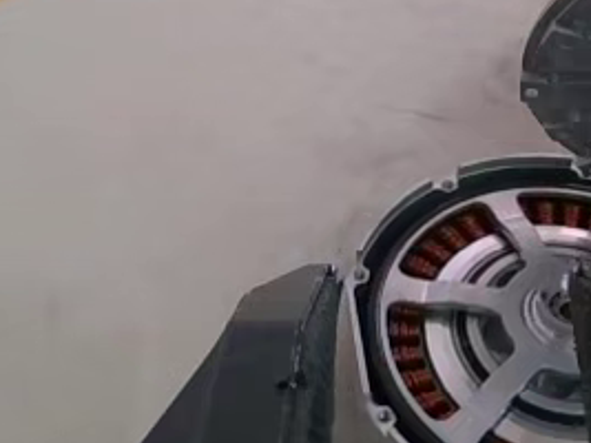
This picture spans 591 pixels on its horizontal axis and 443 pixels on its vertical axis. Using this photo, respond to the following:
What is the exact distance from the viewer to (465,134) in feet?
0.820

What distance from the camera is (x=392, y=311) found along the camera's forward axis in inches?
6.77

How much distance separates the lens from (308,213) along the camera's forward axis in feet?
0.763

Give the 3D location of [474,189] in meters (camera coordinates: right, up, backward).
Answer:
(0.040, 0.007, -0.190)

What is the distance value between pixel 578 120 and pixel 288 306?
0.333ft

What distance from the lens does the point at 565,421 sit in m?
0.150

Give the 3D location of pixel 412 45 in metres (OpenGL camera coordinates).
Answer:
(0.039, 0.058, -0.282)

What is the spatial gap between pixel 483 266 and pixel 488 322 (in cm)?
1.3

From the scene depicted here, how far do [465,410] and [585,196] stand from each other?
0.059m

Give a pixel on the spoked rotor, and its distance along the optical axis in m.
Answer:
(536, 351), 0.159 m

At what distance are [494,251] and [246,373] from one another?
117mm

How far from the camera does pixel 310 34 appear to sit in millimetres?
288

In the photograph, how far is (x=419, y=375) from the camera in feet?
0.529

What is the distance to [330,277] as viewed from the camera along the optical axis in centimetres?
9.8

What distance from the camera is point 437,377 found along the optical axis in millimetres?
162
